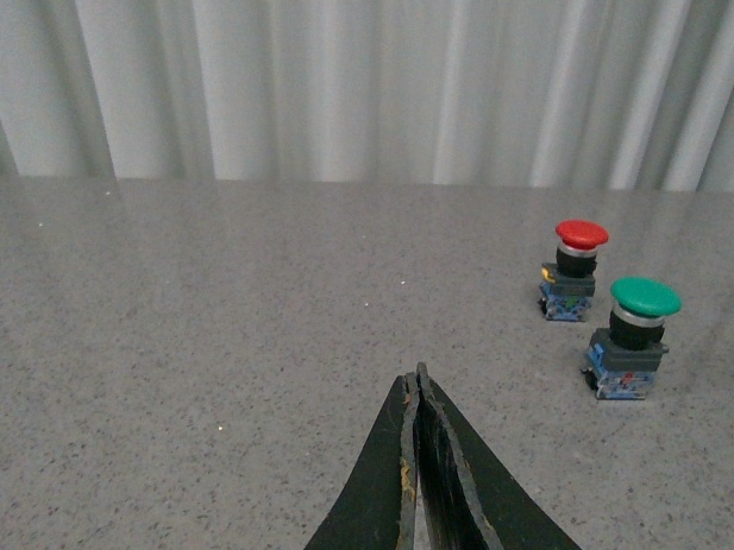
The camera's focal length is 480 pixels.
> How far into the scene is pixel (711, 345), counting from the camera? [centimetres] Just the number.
36.0
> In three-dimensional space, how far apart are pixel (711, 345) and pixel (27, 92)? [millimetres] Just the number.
833
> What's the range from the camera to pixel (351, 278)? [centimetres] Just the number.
44.0
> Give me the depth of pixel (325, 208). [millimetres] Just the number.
595
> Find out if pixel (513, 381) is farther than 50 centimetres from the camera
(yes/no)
no
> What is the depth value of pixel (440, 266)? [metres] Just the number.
0.464
